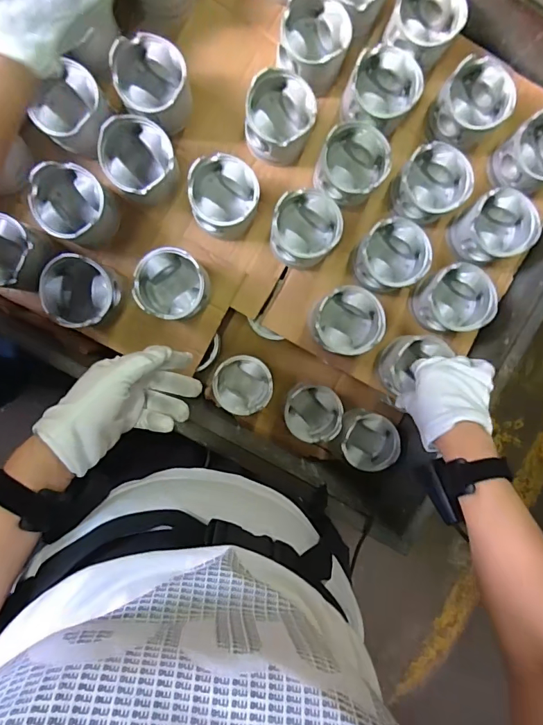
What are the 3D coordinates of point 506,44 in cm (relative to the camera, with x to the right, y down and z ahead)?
(33.9, -45.8, 64.1)

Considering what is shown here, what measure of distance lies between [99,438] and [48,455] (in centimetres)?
4.4

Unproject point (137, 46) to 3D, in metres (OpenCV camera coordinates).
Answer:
(-0.168, -0.396, 0.557)

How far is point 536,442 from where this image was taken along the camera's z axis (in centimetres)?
131.4

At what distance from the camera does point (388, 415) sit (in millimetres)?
743

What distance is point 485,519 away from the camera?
418 mm

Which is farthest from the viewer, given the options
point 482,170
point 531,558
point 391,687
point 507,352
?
point 391,687

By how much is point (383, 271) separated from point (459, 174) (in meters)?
0.167

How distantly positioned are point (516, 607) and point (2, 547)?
0.426 meters

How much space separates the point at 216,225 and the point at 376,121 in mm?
259

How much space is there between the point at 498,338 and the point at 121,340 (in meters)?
0.555

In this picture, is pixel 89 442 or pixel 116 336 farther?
pixel 116 336

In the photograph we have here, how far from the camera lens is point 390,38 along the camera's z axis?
0.597 metres

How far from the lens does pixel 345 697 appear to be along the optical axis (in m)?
0.211

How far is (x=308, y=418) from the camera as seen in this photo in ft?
2.424

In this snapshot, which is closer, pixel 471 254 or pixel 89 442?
pixel 89 442

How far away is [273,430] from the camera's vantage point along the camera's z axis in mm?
771

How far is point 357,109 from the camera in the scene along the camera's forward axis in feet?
1.968

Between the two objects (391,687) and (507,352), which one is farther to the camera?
(391,687)

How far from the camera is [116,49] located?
543 mm

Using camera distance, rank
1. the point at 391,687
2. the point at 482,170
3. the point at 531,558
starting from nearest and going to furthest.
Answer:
1. the point at 531,558
2. the point at 482,170
3. the point at 391,687

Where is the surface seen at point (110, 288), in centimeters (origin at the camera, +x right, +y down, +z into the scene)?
(-21.5, -9.9, 59.0)

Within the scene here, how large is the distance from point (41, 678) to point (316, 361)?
0.596m
